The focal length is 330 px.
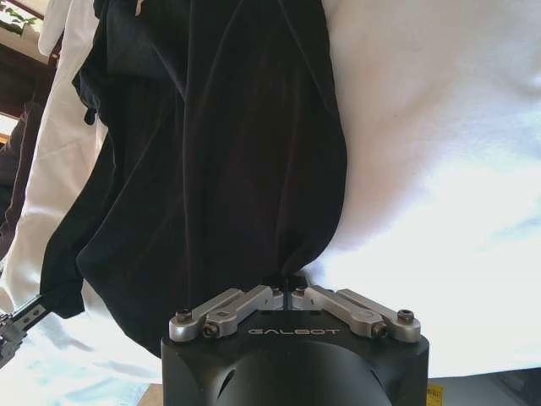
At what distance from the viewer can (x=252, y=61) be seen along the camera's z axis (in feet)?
0.806

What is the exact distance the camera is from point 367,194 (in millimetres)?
194

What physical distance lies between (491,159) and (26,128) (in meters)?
0.809

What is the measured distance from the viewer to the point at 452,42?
16.4cm

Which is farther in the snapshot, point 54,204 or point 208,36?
point 54,204

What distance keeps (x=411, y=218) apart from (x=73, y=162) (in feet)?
1.668

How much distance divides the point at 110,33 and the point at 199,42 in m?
0.253

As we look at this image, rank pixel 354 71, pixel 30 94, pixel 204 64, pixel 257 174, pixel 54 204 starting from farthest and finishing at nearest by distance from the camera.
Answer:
pixel 30 94, pixel 54 204, pixel 204 64, pixel 257 174, pixel 354 71

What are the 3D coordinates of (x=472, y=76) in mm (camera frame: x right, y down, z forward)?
(101, -64, 159)

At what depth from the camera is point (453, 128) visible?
0.541 feet

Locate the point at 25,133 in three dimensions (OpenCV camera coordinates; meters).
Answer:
(-0.496, -0.152, 0.674)

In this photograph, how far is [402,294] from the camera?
204mm

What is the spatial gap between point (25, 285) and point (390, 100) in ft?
1.722

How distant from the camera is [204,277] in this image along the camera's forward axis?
252mm

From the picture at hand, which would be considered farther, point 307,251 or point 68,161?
point 68,161

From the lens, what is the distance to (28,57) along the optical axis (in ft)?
13.318

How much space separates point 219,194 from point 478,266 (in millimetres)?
174

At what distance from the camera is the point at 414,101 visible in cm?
17.6

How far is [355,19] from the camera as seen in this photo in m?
0.198

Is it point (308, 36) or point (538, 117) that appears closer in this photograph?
point (538, 117)

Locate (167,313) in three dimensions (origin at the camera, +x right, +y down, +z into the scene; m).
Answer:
(-0.086, 0.093, 0.288)

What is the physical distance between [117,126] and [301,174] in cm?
29.3

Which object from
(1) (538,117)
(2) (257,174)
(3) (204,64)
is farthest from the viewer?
(3) (204,64)
